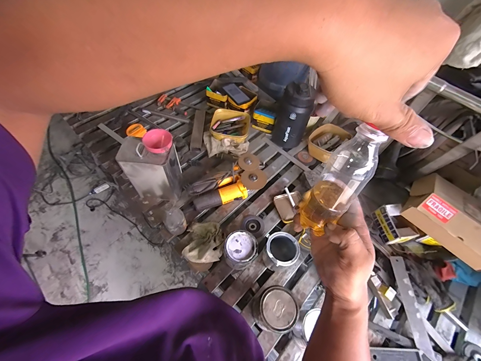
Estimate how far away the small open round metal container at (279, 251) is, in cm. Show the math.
Opposite edges: (281, 231), (281, 270)
Actual size ~ 12.7 cm
Apparent size = 270 - 231 = 39 px
Focal length ~ 210 px
Depth = focal length * actual size / apparent size = 210 * 12.7 / 39 = 68.4 cm
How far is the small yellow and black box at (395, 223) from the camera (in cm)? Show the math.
Opposite edges: (380, 206), (404, 242)
Actual size ~ 16.1 cm
Apparent size = sqrt((404 - 380)**2 + (242 - 206)**2) = 43 px
Depth = focal length * actual size / apparent size = 210 * 16.1 / 43 = 78.6 cm
